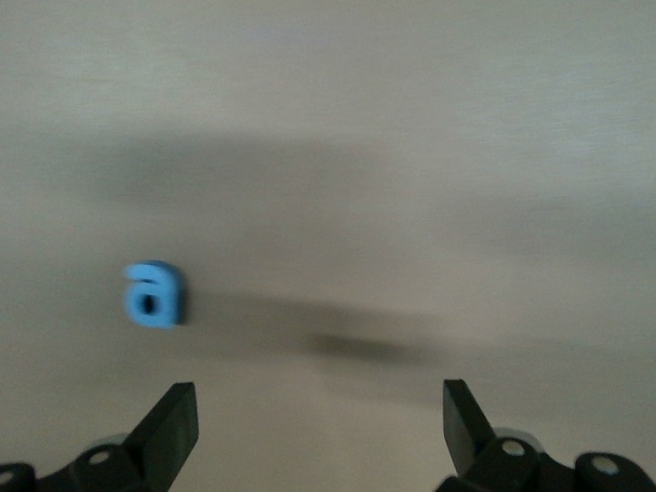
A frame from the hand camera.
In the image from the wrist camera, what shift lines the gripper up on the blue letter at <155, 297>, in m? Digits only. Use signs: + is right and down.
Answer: (-0.087, -0.022)
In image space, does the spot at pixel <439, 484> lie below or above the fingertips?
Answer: below
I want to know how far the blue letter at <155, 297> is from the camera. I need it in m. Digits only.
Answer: 0.211
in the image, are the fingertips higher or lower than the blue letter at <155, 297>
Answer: lower
